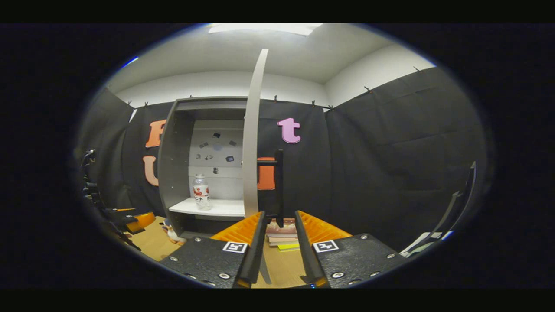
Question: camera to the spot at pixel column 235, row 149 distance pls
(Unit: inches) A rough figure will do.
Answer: 30 in.

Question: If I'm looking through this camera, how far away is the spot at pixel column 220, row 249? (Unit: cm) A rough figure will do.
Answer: 6 cm.

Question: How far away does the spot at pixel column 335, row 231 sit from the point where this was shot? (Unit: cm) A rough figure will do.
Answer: 9 cm.

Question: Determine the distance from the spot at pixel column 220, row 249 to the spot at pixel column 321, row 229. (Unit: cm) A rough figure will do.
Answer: 8 cm.

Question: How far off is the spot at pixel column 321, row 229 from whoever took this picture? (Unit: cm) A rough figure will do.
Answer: 9 cm.

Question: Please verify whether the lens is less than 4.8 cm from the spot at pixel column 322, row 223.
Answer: No.

